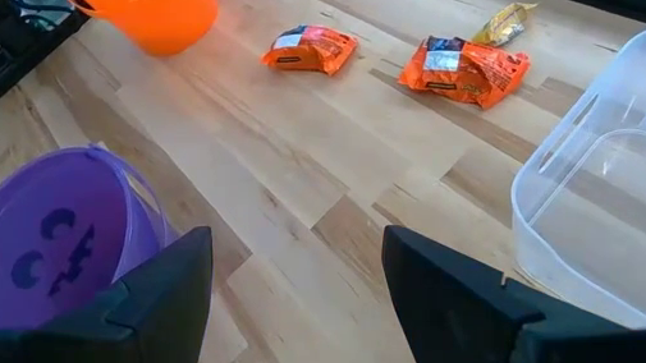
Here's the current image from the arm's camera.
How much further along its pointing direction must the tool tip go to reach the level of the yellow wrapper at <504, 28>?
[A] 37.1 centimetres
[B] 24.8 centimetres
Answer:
B
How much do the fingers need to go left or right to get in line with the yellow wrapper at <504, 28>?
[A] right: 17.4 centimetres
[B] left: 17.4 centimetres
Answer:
A
